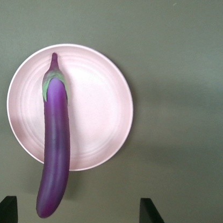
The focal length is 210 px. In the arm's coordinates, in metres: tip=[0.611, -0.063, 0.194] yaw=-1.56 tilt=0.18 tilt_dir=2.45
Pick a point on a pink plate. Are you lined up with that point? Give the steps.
Pink plate: at (101, 107)
Going straight down, the gripper lands at: (99, 143)
Offset right in the image ≈ 0.004 m
Offset up in the image ≈ 0.059 m
Image right, in the arm's axes = (cos(yaw), sin(yaw)) = (cos(-1.56), sin(-1.56)) = (0.011, -1.000)
Image up, in the arm's axes = (-sin(yaw), cos(yaw)) = (1.000, 0.011)
Move = offset right × image right + offset up × image up = 0.004 × (0.011, -1.000) + 0.059 × (1.000, 0.011) = (0.059, -0.003) m
Target = tip + move = (0.611, -0.063) + (0.059, -0.003) = (0.670, -0.066) m
Distance to move = √(0.059² + (-0.003)²) = 0.059 m
Lined up (within 0.02 m)? 0.059 ≥ 0.02, so no
